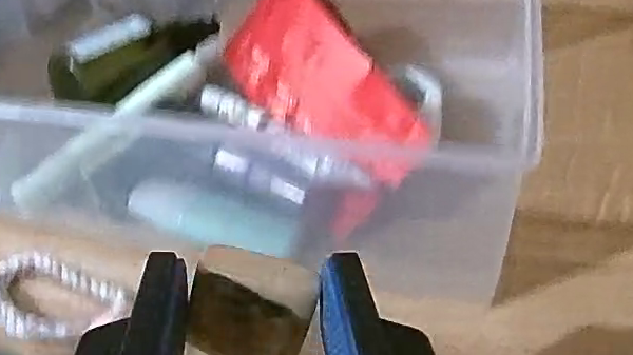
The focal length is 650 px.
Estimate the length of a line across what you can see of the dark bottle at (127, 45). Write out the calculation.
Actual size ≈ 3.2 cm
Endpoints: (112, 22), (147, 76)
Size in the image = √((147 - 112)² + (76 - 22)²) = 64 px
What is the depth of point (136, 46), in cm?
30.6
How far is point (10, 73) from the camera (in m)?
0.319
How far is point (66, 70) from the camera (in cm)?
29.3
